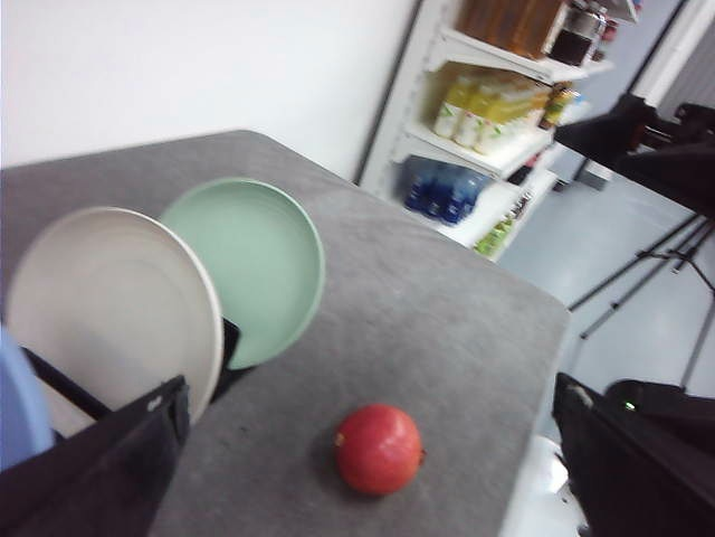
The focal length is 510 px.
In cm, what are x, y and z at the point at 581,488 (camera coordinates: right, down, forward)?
(4.5, 4.7, 10.9)

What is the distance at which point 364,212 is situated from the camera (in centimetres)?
100.0

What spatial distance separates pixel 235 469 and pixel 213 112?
823 millimetres

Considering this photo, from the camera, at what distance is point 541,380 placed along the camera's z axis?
0.723 meters

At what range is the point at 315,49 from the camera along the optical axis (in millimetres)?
1246

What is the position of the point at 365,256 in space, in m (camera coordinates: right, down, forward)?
(-0.010, -0.018, 0.855)

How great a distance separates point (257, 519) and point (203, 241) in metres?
0.294

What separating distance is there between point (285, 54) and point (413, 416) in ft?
2.973

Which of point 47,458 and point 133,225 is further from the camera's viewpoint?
point 133,225

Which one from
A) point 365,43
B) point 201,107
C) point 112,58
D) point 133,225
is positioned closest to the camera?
point 133,225

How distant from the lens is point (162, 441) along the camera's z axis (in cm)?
10.5

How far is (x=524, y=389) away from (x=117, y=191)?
25.90 inches

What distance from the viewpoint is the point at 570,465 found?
114mm

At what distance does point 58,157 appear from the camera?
0.816m

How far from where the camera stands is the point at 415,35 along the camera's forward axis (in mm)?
1574

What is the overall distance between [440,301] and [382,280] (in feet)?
0.326

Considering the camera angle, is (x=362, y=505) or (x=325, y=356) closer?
(x=362, y=505)

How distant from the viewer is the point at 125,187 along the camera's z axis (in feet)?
2.586

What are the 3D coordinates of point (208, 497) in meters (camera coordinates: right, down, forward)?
(-0.139, 0.195, 0.433)

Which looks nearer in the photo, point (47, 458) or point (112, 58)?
point (47, 458)

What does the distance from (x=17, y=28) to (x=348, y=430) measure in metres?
0.661

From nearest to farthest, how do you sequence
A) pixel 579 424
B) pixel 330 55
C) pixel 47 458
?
pixel 47 458
pixel 579 424
pixel 330 55

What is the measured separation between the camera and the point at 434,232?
1.022m
